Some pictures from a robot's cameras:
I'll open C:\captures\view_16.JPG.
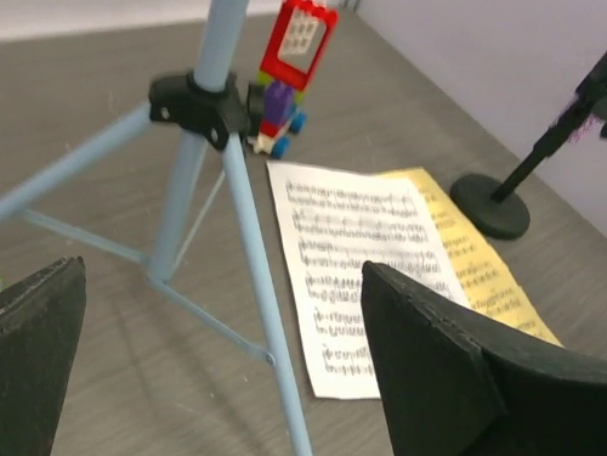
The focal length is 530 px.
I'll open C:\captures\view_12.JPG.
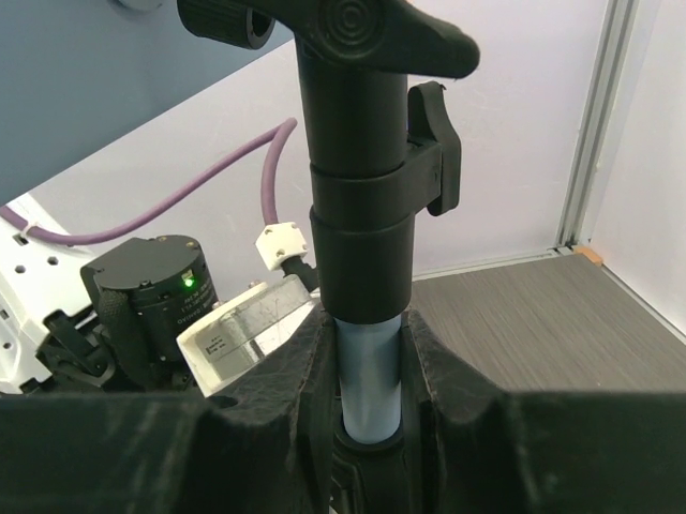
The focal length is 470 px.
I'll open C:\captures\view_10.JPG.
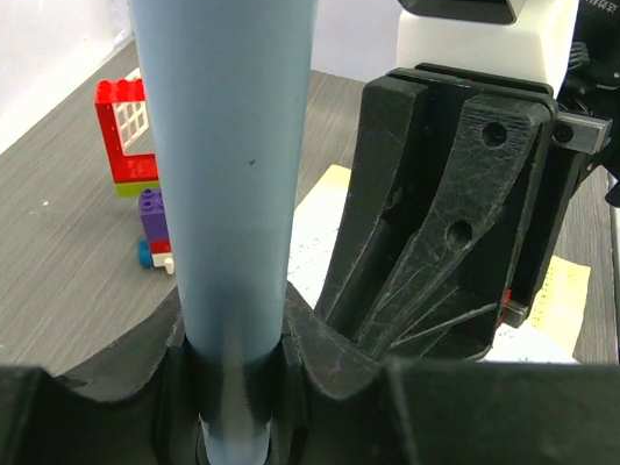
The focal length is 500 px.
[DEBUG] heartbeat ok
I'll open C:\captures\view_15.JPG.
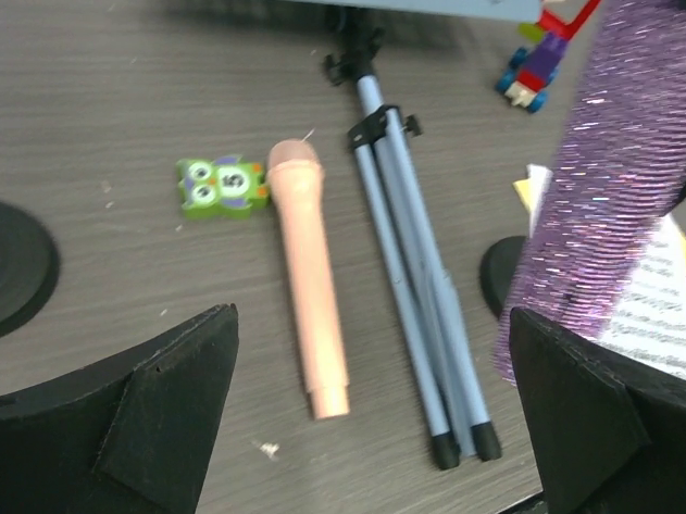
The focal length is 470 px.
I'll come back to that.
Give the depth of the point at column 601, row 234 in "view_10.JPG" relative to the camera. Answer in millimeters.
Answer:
~591 millimetres
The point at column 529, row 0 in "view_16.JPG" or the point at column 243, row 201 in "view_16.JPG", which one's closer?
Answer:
the point at column 243, row 201 in "view_16.JPG"
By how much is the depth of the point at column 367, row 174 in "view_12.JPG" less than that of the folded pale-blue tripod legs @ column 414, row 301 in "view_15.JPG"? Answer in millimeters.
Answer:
307 millimetres
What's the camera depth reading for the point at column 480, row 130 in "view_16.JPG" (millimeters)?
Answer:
~875 millimetres
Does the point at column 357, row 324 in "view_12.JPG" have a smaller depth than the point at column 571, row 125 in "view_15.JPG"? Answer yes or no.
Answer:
yes
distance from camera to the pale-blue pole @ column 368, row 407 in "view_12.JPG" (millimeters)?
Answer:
~130 millimetres
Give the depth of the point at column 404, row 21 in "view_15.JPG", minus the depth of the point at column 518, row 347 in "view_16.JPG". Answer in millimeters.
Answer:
515 millimetres
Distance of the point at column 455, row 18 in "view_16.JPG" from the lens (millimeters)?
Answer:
~899 millimetres
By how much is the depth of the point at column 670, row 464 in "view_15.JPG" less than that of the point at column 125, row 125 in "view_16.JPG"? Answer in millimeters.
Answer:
239 millimetres
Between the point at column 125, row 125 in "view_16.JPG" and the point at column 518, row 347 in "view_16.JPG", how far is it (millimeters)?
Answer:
~268 millimetres
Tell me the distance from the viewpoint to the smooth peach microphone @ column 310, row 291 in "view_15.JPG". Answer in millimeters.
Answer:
~362 millimetres
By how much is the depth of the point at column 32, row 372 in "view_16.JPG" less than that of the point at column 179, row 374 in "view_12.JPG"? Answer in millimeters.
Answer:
173 millimetres
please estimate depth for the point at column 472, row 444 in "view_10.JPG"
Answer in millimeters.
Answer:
~33 millimetres
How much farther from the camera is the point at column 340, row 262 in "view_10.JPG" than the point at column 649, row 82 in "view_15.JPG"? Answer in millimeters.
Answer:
69 millimetres
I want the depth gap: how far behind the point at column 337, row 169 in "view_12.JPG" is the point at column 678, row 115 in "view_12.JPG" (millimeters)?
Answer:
~496 millimetres
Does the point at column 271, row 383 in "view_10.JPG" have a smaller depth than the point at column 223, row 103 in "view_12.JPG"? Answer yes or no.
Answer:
yes
